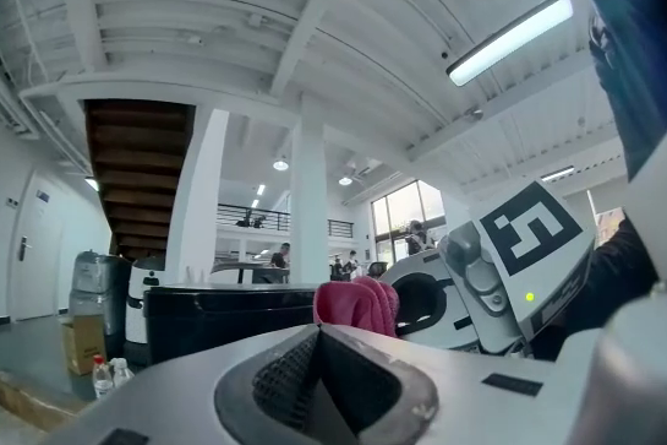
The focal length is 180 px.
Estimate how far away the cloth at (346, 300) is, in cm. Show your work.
Actual size ≈ 6.9 cm
Endpoints: (315, 294), (398, 310)
Apparent size = √((398 - 315)² + (310 - 294)²) = 85 px
Depth = focal length · actual size / apparent size = 180 · 6.9 / 85 = 14.6 cm
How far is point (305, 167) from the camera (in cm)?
138.8
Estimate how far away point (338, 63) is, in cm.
122.7
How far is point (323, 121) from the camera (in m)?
1.58
